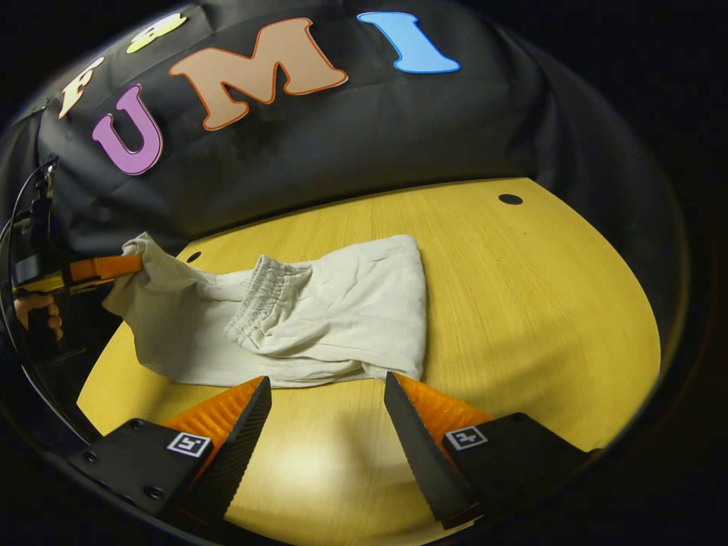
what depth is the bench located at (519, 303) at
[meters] 0.260 m
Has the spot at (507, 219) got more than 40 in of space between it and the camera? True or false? false
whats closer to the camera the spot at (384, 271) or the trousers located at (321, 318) the trousers located at (321, 318)
